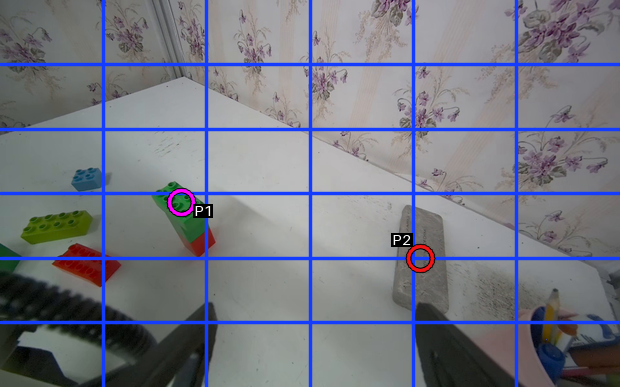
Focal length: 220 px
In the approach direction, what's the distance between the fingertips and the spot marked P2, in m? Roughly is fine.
0.19 meters

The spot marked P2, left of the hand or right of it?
right

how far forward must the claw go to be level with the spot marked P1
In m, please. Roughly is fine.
0.17 meters

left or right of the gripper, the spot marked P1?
left

